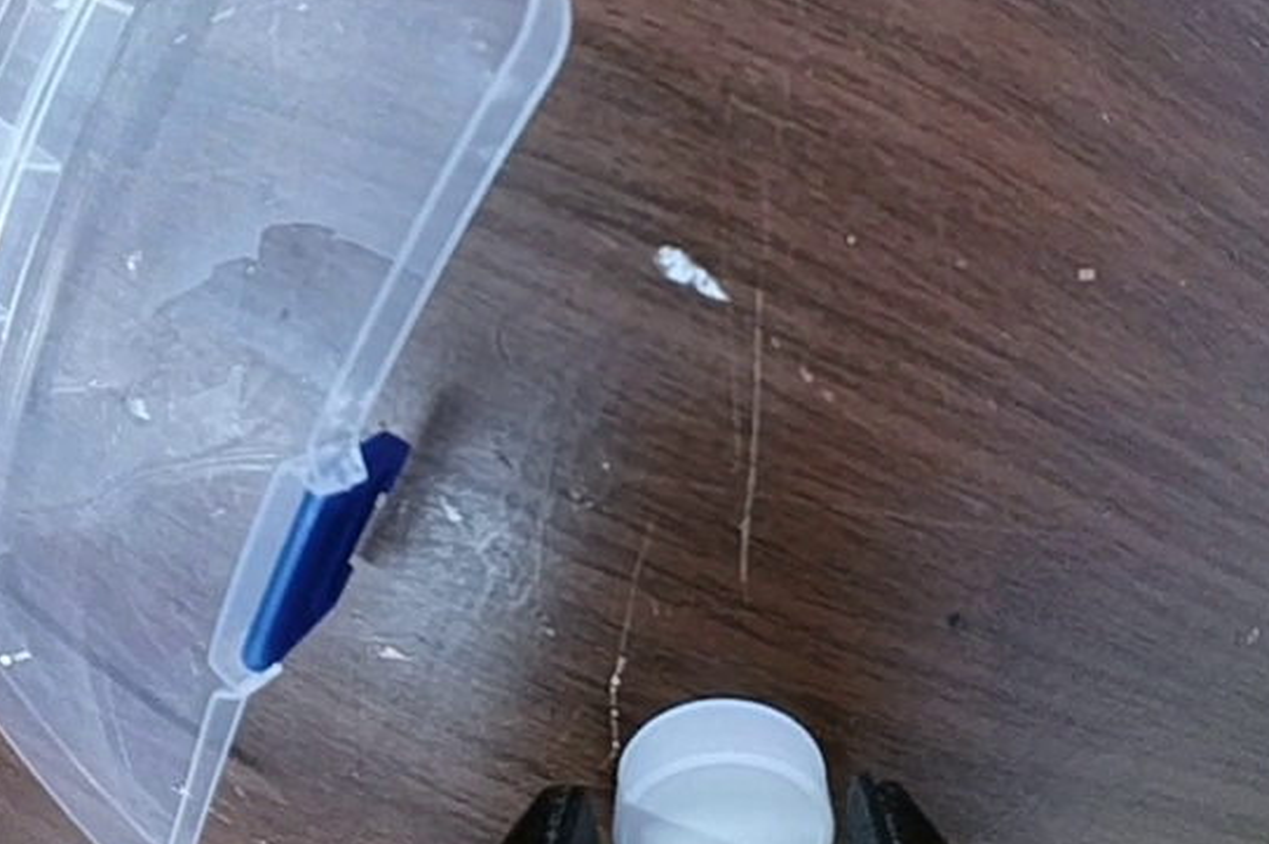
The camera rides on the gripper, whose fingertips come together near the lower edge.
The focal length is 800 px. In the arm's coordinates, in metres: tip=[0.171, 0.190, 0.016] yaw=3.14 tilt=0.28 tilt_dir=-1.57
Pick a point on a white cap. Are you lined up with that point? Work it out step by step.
White cap: pixel (725, 805)
Spot straight below the gripper: (721, 820)
Error right in the picture ≈ 0.000 m
Error up in the picture ≈ 0.007 m
Picture right, in the arm's axes = (cos(yaw), sin(yaw)) = (cos(3.14), sin(3.14)) = (-1.000, 0.002)
Picture up, in the arm's axes = (-sin(yaw), cos(yaw)) = (-0.002, -1.000)
Move = error right × picture right + error up × picture up = 0.000 × (-1.000, 0.002) + 0.007 × (-0.002, -1.000) = (0.000, -0.007) m
Target = tip + move = (0.171, 0.190) + (0.000, -0.007) = (0.171, 0.183) m
Distance to move = √(0.000² + (-0.007)²) = 0.007 m
Lined up (within 0.02 m)? 0.007 < 0.02, so yes
